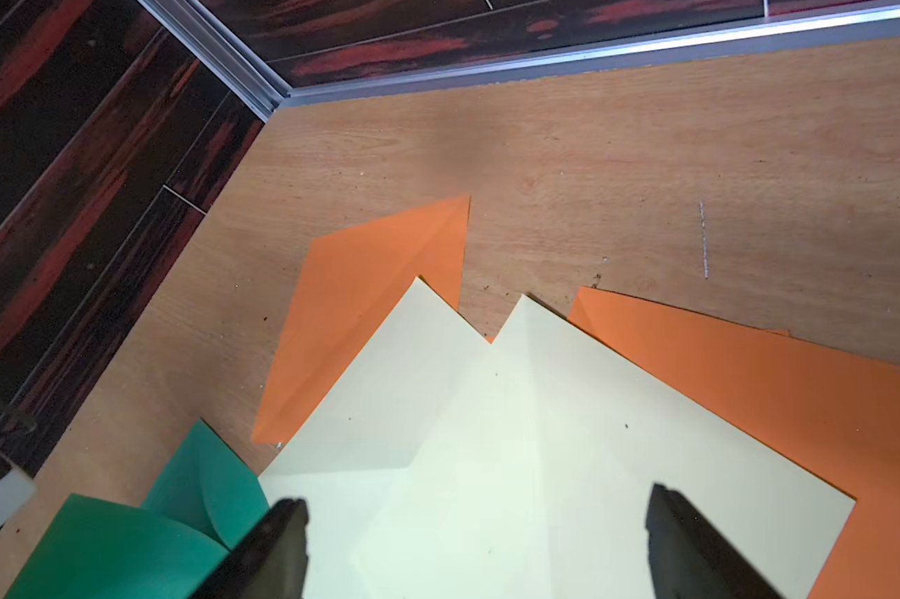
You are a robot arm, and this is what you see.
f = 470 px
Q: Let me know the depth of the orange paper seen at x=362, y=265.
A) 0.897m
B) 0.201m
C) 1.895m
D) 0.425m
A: D
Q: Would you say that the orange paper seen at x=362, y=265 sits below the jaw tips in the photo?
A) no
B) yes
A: A
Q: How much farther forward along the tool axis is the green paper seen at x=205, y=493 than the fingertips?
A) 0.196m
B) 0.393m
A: A
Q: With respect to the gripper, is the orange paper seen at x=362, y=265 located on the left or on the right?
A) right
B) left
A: B
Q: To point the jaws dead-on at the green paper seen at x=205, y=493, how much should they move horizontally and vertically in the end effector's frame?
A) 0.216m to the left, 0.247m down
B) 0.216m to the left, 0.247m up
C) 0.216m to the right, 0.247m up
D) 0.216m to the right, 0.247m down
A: A
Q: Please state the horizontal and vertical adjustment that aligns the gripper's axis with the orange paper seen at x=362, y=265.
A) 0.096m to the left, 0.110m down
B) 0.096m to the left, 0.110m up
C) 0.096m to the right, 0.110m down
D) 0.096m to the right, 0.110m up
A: A
